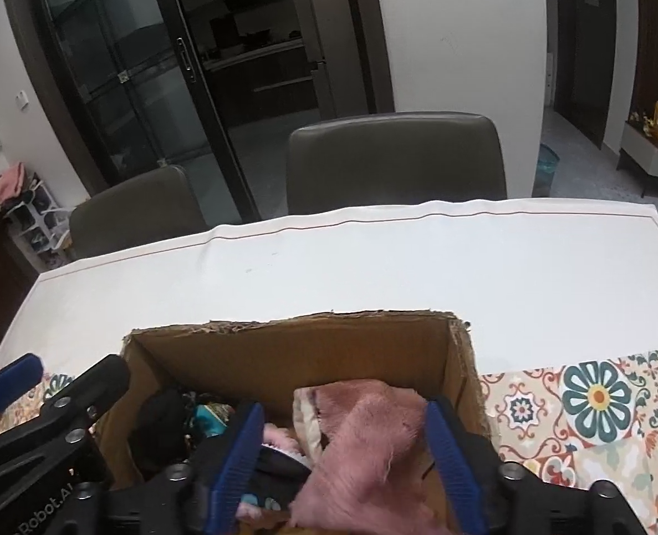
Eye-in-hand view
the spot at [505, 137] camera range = 46.8 in.
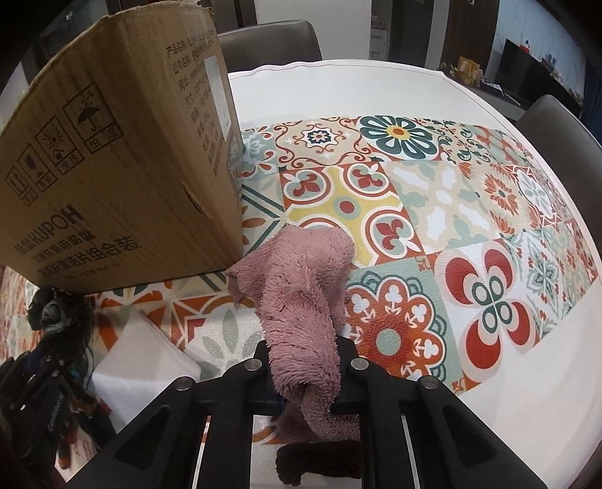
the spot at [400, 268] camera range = 5.7 in.
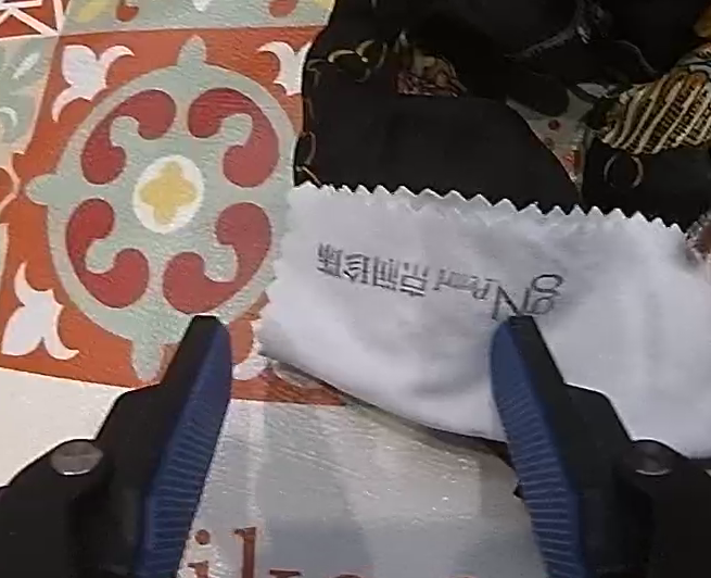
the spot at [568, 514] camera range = 3.1 in.
